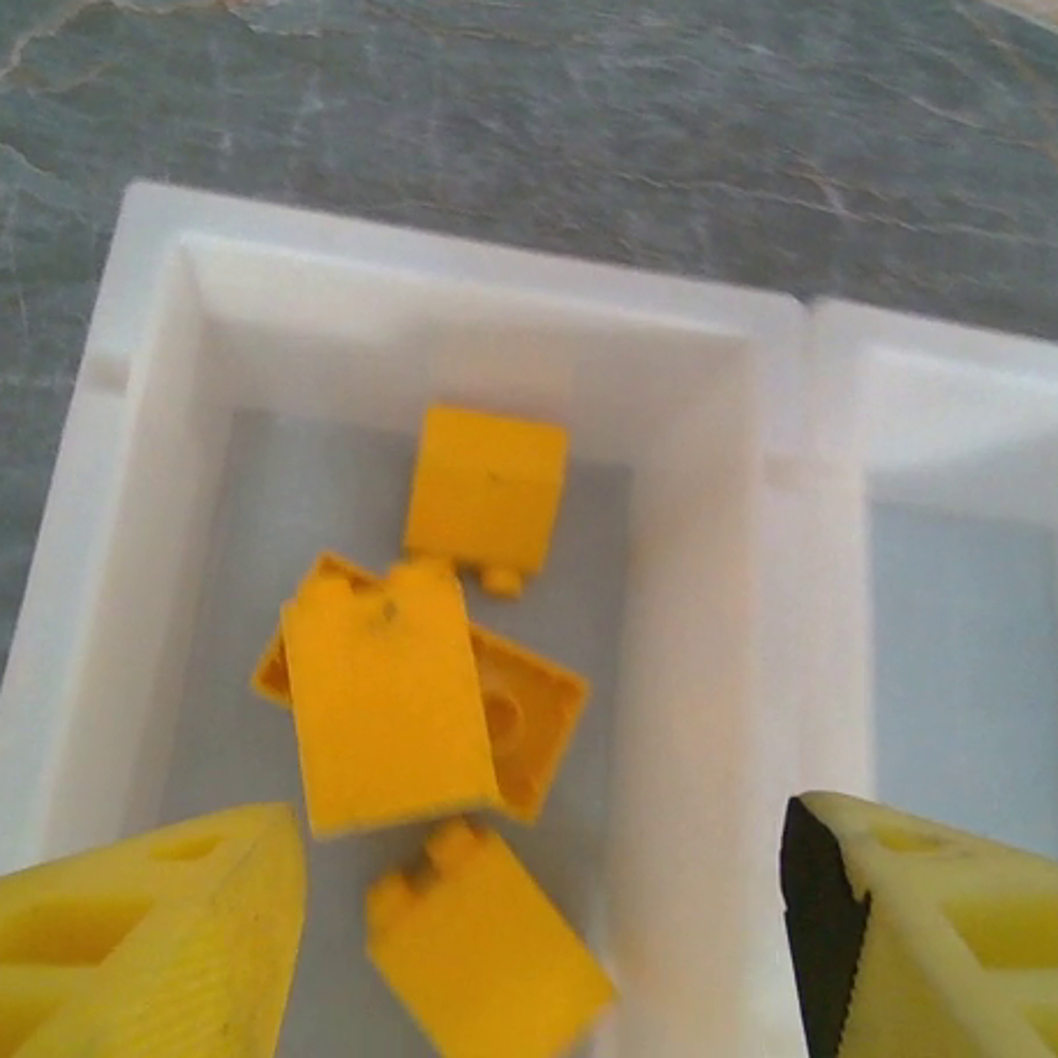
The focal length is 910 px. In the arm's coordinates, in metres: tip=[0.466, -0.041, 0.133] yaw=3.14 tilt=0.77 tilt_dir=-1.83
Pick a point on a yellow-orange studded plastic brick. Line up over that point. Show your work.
Yellow-orange studded plastic brick: at (483, 962)
Going straight down, the gripper lands at: (454, 819)
Error right in the image ≈ 0.009 m
Error up in the image ≈ -0.026 m
Image right, in the arm's axes = (cos(yaw), sin(yaw)) = (cos(3.14), sin(3.14)) = (-1.000, 0.002)
Image up, in the arm's axes = (-sin(yaw), cos(yaw)) = (-0.002, -1.000)
Move = error right * image right + error up * image up = 0.009 * (-1.000, 0.002) + (-0.026) * (-0.002, -1.000) = (-0.009, 0.026) m
Goal = tip + move = (0.466, -0.041) + (-0.009, 0.026) = (0.457, -0.015) m
Length of the move = sqrt((-0.009)^2 + 0.026^2) = 0.028 m
Lined up already (within 0.02 m)? 0.028 >= 0.02, so no
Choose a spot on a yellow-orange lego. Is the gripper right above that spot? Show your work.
Yellow-orange lego: at (488, 472)
Going straight down, the gripper lands at: (454, 819)
Error right in the image ≈ 0.010 m
Error up in the image ≈ 0.070 m
Image right, in the arm's axes = (cos(yaw), sin(yaw)) = (cos(3.14), sin(3.14)) = (-1.000, 0.002)
Image up, in the arm's axes = (-sin(yaw), cos(yaw)) = (-0.002, -1.000)
Move = error right * image right + error up * image up = 0.010 * (-1.000, 0.002) + 0.070 * (-0.002, -1.000) = (-0.010, -0.070) m
Goal = tip + move = (0.466, -0.041) + (-0.010, -0.070) = (0.456, -0.111) m
Length of the move = sqrt((-0.010)^2 + (-0.070)^2) = 0.071 m
Lined up (within 0.02 m)? 0.071 >= 0.02, so no
